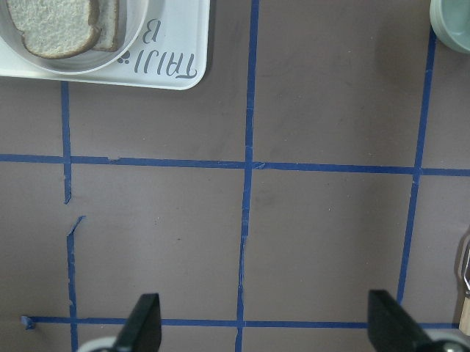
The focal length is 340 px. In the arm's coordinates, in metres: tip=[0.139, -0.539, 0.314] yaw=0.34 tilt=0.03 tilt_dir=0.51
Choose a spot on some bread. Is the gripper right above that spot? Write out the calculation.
Bread: at (52, 26)
Going straight down, the gripper lands at: (238, 193)
Offset right in the picture ≈ -0.216 m
Offset up in the picture ≈ 0.212 m
Picture right, in the arm's axes = (cos(yaw), sin(yaw)) = (cos(0.34), sin(0.34)) = (0.943, 0.333)
Picture up, in the arm's axes = (-sin(yaw), cos(yaw)) = (-0.333, 0.943)
Move = offset right · picture right + offset up · picture up = -0.216 · (0.943, 0.333) + 0.212 · (-0.333, 0.943) = (-0.274, 0.128) m
Target = tip + move = (0.139, -0.539) + (-0.274, 0.128) = (-0.135, -0.411) m
Distance to move = √((-0.274)² + 0.128²) = 0.302 m
Lined up (within 0.02 m)? 0.302 ≥ 0.02, so no
